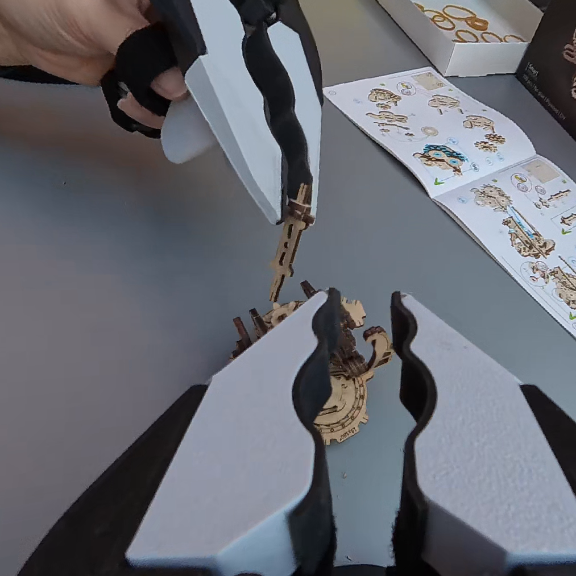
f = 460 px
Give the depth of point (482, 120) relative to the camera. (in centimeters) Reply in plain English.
Judging by eye, point (482, 120) is 41.3 cm from the camera.
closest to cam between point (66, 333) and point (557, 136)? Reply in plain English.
Of point (66, 333) and point (557, 136), the one in front from the camera's view is point (66, 333).
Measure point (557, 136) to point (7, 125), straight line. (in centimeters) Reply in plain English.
Point (557, 136) and point (7, 125) are 45.4 cm apart.
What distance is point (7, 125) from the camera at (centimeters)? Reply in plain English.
Seen from the camera, point (7, 125) lies at a depth of 35.3 cm.
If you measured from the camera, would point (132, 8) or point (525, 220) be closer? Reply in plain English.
Point (132, 8) and point (525, 220) differ in depth, and the closer of them is point (132, 8).
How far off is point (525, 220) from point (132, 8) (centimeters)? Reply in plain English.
In the real scene, point (132, 8) and point (525, 220) are separated by 28.5 cm, point to point.
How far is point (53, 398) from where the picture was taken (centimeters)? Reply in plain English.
Looking through the camera, point (53, 398) is about 23.6 cm away.
